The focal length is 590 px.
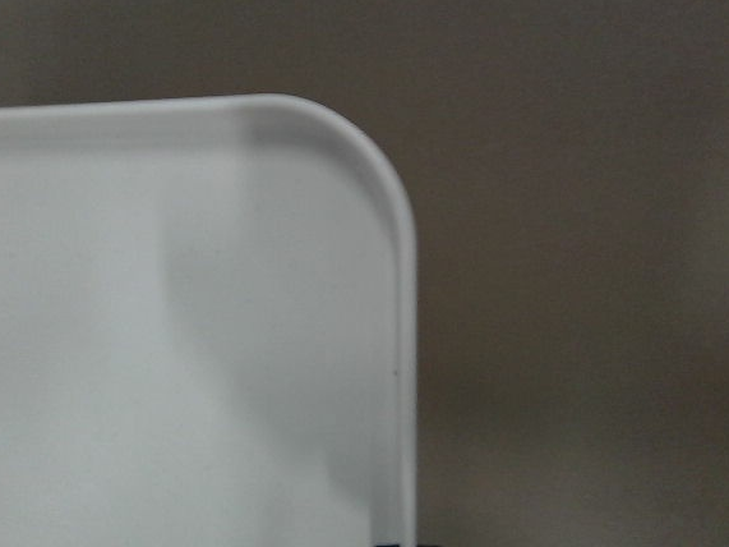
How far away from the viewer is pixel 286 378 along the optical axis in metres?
0.170

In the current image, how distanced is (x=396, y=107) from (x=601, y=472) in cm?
17.9

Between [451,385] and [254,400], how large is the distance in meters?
0.122

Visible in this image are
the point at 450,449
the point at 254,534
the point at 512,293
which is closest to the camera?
the point at 254,534

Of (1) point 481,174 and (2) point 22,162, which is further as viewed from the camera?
(1) point 481,174

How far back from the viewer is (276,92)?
26.5 centimetres

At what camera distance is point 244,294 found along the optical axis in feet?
0.569

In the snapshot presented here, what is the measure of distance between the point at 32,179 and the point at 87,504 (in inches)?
4.01

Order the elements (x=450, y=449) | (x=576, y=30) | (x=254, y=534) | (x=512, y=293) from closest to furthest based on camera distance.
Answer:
(x=254, y=534) < (x=576, y=30) < (x=512, y=293) < (x=450, y=449)

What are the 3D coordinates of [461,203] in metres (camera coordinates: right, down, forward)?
(0.041, -0.030, 0.250)

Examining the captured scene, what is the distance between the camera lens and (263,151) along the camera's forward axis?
0.176 metres

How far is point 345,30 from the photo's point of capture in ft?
0.820

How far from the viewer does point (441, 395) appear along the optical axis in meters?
0.272

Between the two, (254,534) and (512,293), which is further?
(512,293)

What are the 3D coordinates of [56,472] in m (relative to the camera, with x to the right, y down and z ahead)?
(-0.094, 0.060, 0.180)

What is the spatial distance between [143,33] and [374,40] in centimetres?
11.7

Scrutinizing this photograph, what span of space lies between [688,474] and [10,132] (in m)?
0.285

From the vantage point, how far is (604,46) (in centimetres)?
22.1

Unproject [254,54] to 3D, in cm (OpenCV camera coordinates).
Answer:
(-5.0, -9.9, 26.5)

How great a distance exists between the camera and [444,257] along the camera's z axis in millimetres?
258

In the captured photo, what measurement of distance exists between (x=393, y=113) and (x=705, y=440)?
184 mm

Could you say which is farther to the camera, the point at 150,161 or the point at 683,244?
the point at 683,244

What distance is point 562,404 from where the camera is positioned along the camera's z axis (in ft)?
0.837
